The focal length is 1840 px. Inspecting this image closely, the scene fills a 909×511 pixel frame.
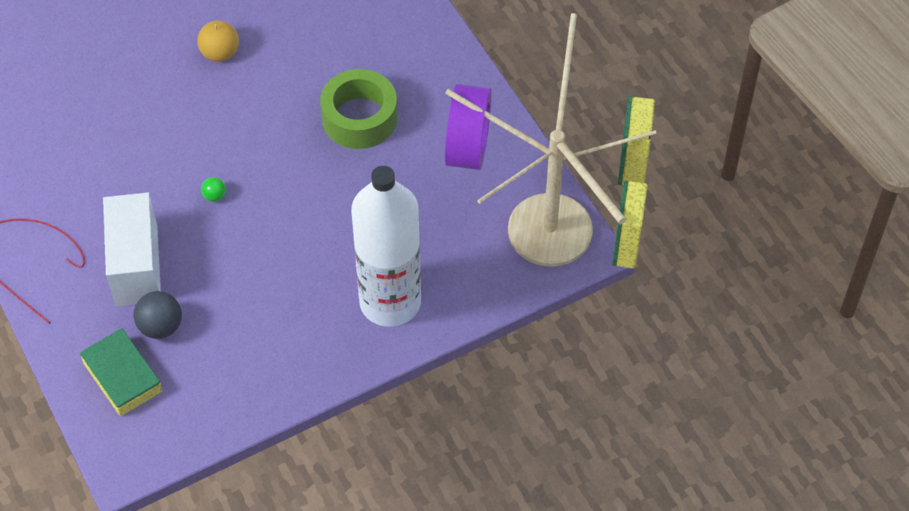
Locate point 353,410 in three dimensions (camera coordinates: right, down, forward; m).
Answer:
(-0.189, 0.290, 3.437)

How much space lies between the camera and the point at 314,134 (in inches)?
109.22

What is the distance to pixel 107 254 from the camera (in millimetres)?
2558

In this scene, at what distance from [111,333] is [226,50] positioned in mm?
511

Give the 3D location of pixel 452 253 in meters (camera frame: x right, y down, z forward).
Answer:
(-0.003, -0.004, 2.661)

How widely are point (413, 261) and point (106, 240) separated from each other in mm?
440

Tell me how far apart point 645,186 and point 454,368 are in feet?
3.715

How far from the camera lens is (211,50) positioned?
9.210 feet

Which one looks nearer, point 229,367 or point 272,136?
point 229,367

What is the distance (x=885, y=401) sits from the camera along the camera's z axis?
3446mm

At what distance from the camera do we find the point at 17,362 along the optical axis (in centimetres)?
349.2

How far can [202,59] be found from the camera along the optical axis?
2850 mm

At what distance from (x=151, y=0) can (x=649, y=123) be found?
86.8 cm

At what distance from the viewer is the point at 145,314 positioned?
8.319 feet

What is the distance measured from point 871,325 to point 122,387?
1.620m

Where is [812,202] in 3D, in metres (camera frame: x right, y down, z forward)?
(0.718, -0.106, 3.686)

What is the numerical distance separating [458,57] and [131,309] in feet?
2.128

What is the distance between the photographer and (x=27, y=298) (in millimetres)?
2620

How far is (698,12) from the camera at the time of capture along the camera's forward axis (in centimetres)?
394.9

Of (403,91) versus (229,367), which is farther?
(403,91)
